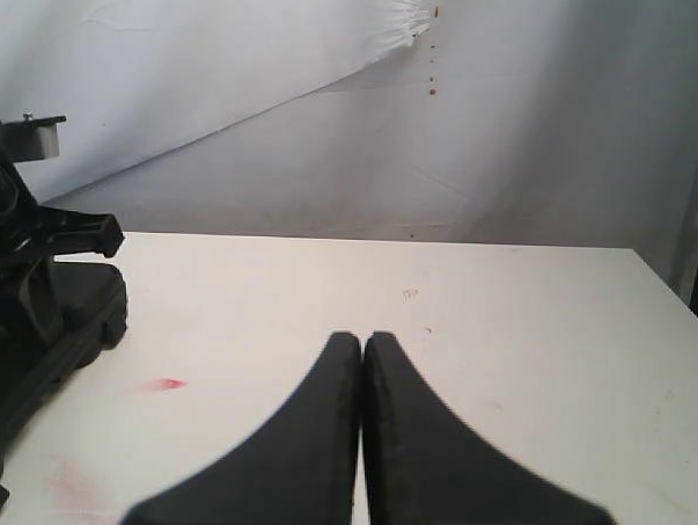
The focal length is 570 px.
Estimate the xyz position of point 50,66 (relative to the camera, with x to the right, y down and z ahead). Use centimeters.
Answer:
(-47.9, -31.5, 92.0)

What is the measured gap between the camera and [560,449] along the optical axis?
15.85 inches

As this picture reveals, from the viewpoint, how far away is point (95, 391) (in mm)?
452

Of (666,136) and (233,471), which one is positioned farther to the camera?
(666,136)

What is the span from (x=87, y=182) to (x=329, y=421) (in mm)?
1039

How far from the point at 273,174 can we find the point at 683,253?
0.742 m

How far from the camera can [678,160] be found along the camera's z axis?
95.1cm

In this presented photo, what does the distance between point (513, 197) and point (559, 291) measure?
0.421 m

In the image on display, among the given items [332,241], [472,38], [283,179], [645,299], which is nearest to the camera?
[645,299]

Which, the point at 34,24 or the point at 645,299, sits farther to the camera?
the point at 34,24

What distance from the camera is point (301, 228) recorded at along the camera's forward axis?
102.6cm

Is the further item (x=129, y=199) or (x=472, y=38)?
(x=129, y=199)

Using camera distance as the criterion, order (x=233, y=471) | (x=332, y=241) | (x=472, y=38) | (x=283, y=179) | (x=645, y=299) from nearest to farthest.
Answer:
(x=233, y=471) < (x=645, y=299) < (x=332, y=241) < (x=472, y=38) < (x=283, y=179)

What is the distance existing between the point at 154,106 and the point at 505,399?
2.477 feet

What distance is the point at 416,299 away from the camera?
1.913 feet

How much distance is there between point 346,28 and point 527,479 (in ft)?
2.962

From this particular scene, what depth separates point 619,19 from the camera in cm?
86.6

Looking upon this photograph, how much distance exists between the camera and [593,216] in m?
1.002

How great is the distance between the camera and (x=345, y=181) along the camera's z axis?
98.7 cm

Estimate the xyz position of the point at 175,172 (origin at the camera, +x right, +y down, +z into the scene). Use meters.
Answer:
(-0.300, -0.157, 0.989)

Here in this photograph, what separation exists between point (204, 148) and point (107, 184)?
0.189 m

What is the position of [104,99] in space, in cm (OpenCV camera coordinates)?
(-40.0, -26.8, 93.8)

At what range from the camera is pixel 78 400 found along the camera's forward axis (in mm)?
443
